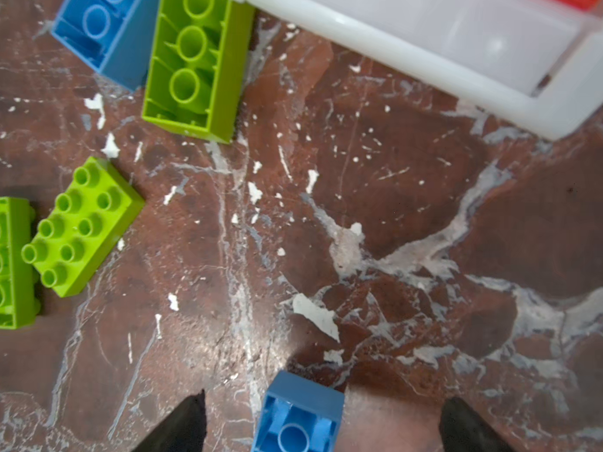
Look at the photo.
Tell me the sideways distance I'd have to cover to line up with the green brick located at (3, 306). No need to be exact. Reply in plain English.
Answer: For the green brick located at (3, 306): 17 centimetres left.
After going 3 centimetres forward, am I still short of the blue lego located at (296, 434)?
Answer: No.
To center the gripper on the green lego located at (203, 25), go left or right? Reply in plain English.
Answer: Left, I think.
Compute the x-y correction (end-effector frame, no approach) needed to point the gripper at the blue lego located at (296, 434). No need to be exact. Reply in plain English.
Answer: Needs 1 centimetre left and 3 centimetres down to point at the blue lego located at (296, 434).
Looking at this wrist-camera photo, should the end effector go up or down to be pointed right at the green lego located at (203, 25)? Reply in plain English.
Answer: Go up.
